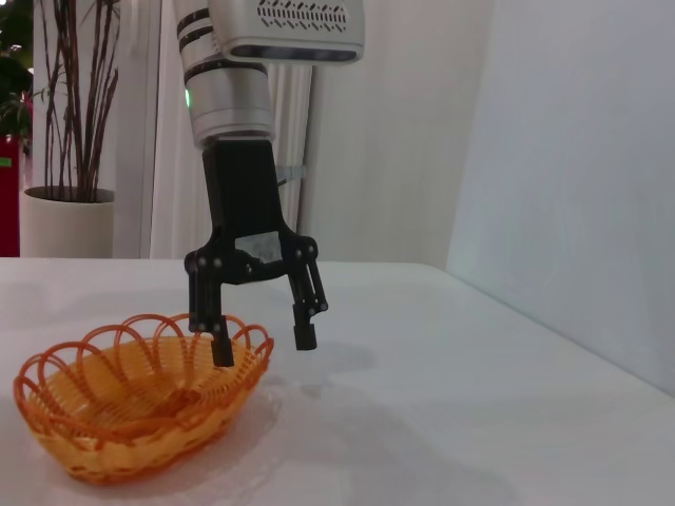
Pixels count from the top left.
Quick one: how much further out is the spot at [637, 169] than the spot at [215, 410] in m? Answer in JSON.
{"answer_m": 0.234}
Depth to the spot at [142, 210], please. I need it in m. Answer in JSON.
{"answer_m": 1.949}
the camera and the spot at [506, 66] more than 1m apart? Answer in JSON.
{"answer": false}
